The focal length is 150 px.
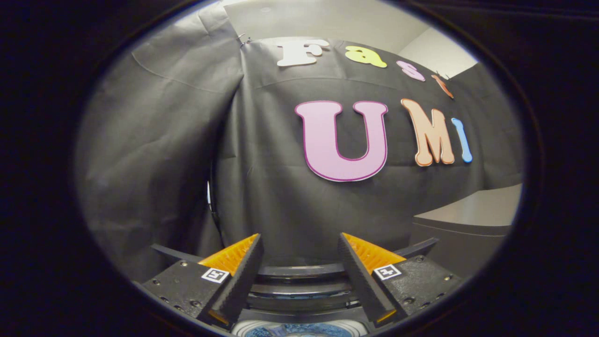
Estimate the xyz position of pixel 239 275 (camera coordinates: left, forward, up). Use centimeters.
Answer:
(4.1, 7.0, -7.3)

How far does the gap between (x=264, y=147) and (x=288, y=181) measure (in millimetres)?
144

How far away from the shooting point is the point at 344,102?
0.460 m

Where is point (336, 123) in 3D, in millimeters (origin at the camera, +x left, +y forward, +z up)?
(-102, 450, 183)

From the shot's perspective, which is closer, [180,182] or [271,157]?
[180,182]

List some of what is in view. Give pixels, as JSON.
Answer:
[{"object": "washing machine", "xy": [299, 330]}, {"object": "grey cabinet", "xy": [468, 220]}]

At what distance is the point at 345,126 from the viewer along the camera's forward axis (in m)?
0.449

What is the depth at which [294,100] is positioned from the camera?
470mm

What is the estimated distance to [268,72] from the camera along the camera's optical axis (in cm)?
49.9

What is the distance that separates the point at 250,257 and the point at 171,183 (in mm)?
325

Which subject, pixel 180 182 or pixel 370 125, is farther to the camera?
pixel 370 125

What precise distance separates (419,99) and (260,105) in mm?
687

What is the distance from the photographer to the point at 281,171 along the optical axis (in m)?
0.450

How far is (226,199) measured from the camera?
0.442 meters

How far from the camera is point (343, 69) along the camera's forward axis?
0.496 meters

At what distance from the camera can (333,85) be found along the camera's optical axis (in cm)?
47.3

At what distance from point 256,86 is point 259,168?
0.376m
